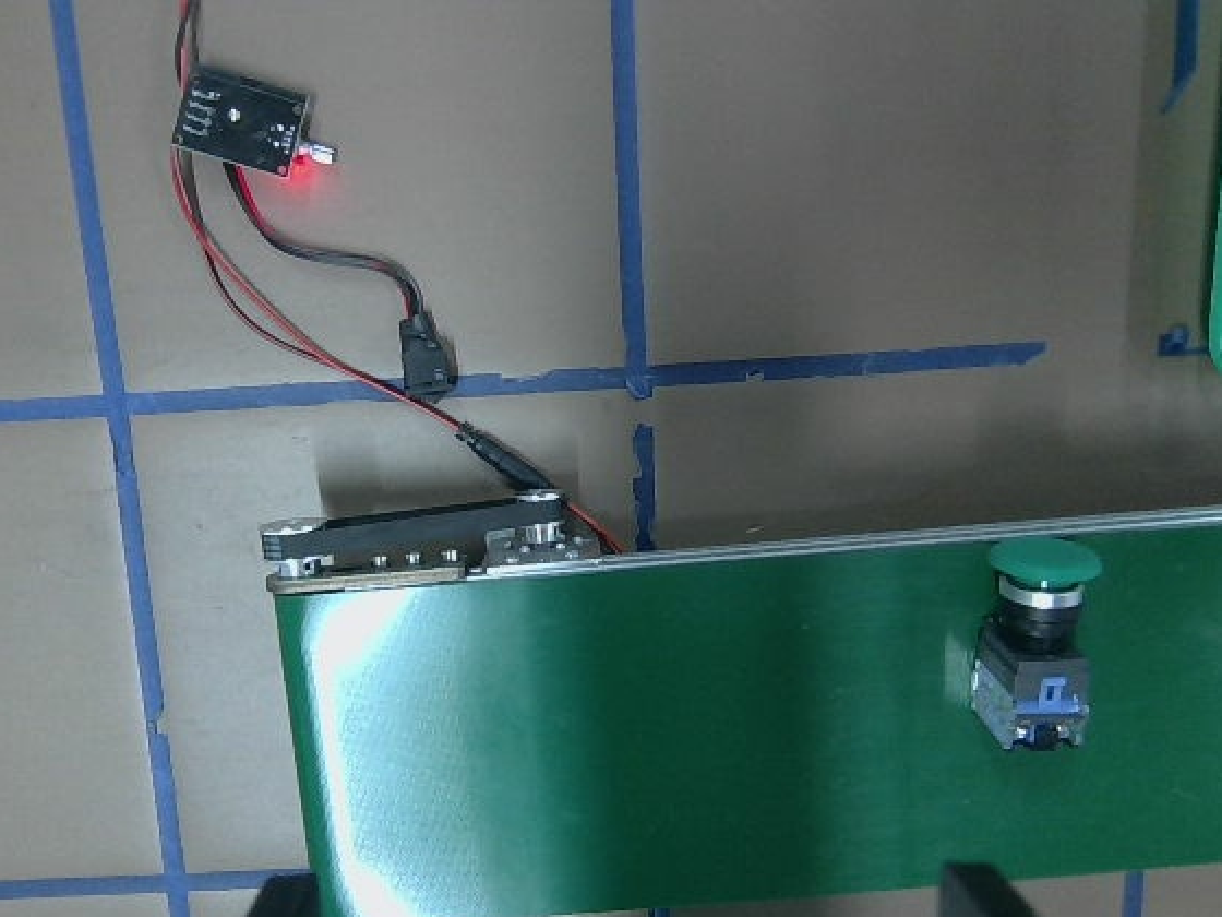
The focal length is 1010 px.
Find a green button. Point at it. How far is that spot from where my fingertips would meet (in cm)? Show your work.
Where the fingertips would meet: pixel (621, 891), depth ≈ 16.0 cm
Green button: pixel (1039, 562), depth ≈ 39.4 cm
Forward = object depth − fingertip depth = 39.4 − 16.0 = 23.4 cm
Right of the fingertips ≈ 18.1 cm
Down from the fingertips ≈ -4.4 cm
Total distance = √(forward² + right² + down²) = √(23.4² + 18.1² + (-4.4)²) = 29.9 cm
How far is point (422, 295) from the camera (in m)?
0.456
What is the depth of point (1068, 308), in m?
0.456
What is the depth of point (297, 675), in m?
0.414
